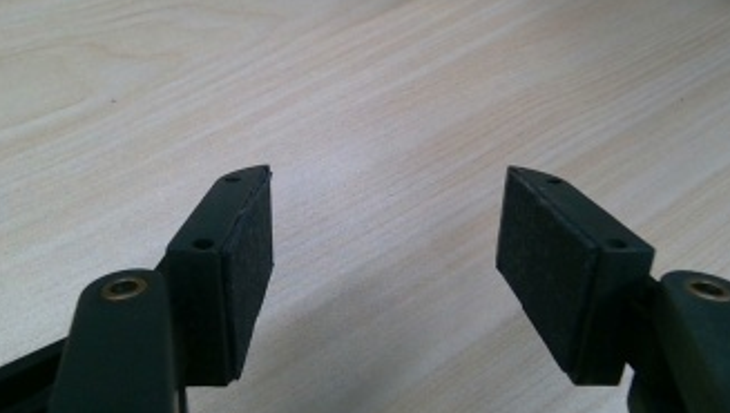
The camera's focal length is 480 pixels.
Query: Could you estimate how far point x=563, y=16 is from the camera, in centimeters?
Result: 19 cm, roughly.
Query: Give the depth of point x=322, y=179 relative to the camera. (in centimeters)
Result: 14 cm or so.
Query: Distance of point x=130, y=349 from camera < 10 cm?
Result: yes
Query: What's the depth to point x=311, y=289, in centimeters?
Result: I'd estimate 13 cm.
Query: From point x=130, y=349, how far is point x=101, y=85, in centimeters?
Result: I get 12 cm.
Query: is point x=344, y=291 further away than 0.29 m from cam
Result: no
